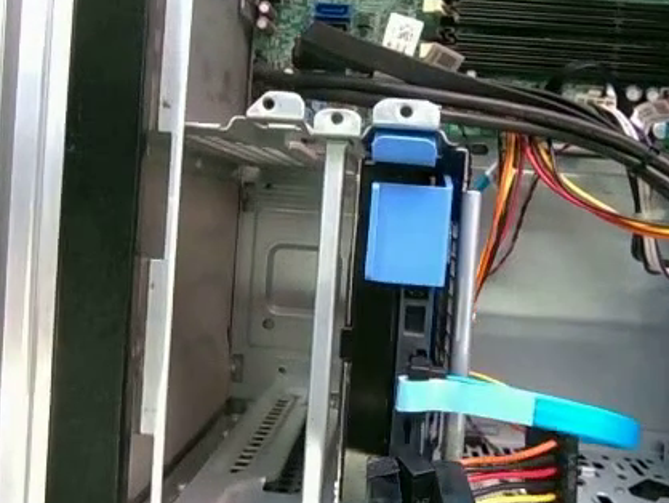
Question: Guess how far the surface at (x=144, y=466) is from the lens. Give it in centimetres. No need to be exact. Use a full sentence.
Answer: The camera sees the surface at (x=144, y=466) at a depth of 16 cm.

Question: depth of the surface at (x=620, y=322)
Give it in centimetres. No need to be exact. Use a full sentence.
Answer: The camera sees the surface at (x=620, y=322) at a depth of 31 cm.

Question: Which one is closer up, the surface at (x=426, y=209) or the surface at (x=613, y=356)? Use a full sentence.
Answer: Between the surface at (x=426, y=209) and the surface at (x=613, y=356), the one more in the foreground is the surface at (x=426, y=209).

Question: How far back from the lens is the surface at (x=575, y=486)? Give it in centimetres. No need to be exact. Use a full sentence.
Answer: The distance from the camera to the surface at (x=575, y=486) comes out to 17 cm.

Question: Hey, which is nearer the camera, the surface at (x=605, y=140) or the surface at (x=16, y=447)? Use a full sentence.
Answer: Comparing how far the surface at (x=605, y=140) and the surface at (x=16, y=447) are from the camera, the nearer is the surface at (x=605, y=140).

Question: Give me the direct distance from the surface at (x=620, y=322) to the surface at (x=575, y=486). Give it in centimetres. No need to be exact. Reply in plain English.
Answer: Straight-line distance, the surface at (x=620, y=322) to the surface at (x=575, y=486): 16 cm.

